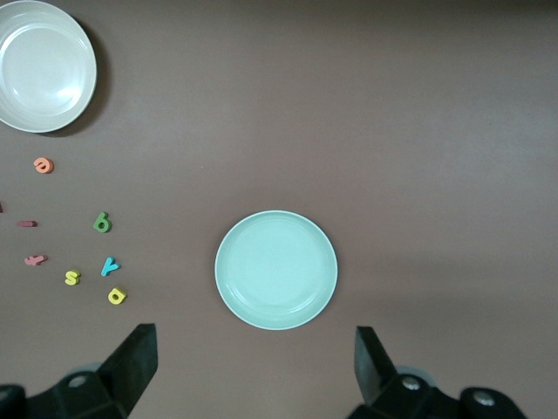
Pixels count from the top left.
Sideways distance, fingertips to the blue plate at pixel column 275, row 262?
Right 0.6 centimetres.

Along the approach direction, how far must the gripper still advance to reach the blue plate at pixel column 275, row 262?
39.2 centimetres.

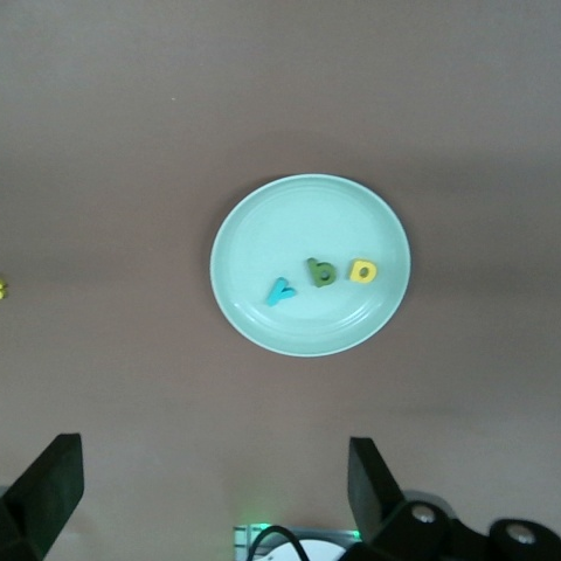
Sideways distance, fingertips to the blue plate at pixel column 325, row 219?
Right 8.9 centimetres.

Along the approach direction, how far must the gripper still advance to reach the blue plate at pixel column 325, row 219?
29.5 centimetres.

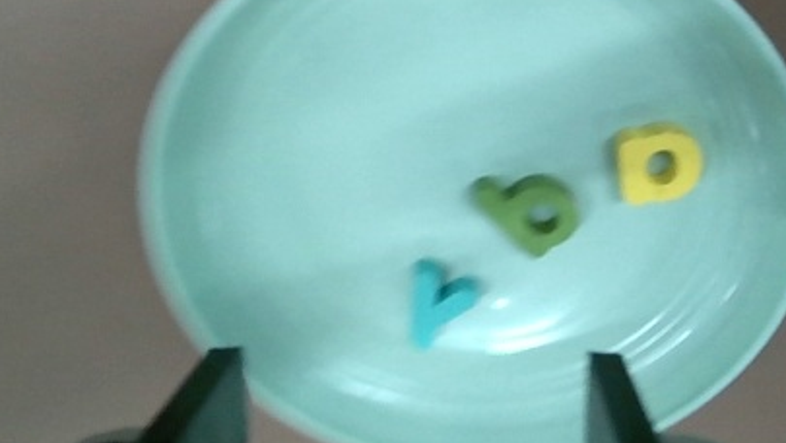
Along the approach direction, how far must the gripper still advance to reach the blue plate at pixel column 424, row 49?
6.7 centimetres.

